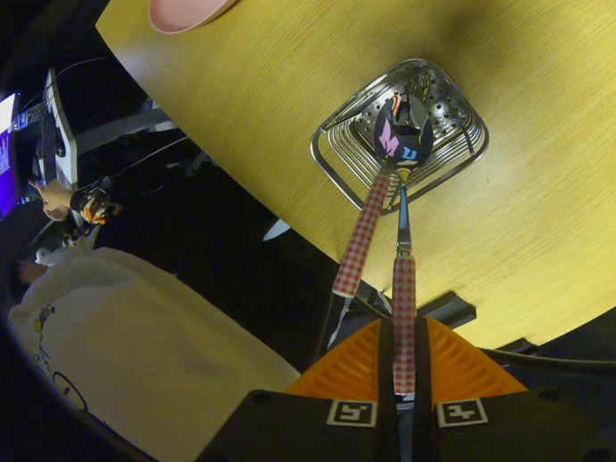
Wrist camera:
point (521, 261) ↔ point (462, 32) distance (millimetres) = 271
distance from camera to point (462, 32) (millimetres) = 159
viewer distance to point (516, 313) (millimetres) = 294
